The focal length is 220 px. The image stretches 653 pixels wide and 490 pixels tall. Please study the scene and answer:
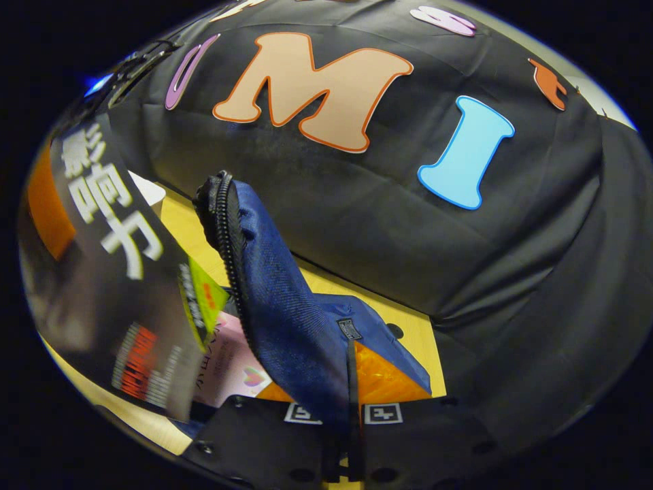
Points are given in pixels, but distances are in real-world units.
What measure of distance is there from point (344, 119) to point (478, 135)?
30.9cm

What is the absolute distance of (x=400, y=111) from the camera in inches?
14.05

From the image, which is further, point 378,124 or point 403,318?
point 403,318

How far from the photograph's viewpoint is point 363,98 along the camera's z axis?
34.4cm

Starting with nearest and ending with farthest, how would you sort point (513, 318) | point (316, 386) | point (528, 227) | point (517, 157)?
point (316, 386) → point (517, 157) → point (528, 227) → point (513, 318)

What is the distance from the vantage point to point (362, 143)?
0.402m

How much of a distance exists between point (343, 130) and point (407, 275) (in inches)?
16.58

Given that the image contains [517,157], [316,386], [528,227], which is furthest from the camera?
[528,227]

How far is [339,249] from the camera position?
1.736 ft

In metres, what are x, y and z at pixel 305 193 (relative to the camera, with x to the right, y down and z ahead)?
(-0.050, -0.131, 0.478)

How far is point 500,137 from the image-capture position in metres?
0.332

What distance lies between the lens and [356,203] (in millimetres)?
467

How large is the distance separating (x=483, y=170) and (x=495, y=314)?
52.4 centimetres

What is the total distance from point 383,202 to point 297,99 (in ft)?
1.054

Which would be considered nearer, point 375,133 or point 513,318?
point 375,133

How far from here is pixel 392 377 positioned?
85mm

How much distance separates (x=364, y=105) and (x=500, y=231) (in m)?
0.471

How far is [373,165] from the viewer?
16.61 inches

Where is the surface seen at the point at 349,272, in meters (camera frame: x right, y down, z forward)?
(0.061, 0.081, 0.558)

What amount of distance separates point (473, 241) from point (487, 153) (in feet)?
0.828

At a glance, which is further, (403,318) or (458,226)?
(403,318)

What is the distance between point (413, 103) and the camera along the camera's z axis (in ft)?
1.122

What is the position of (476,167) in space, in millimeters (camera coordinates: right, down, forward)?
(333, -204, 377)
